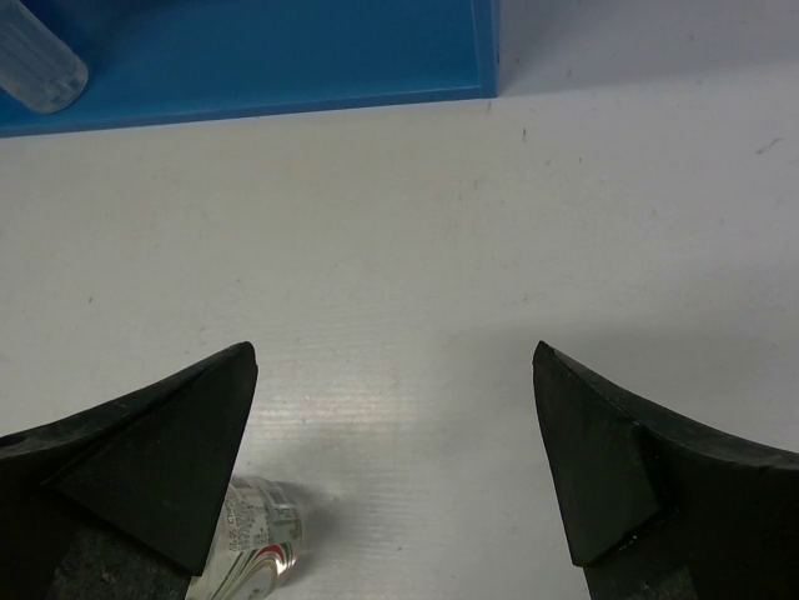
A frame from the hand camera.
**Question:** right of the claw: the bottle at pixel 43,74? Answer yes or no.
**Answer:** no

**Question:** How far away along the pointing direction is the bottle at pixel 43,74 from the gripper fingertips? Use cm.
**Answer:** It's 32.2 cm.

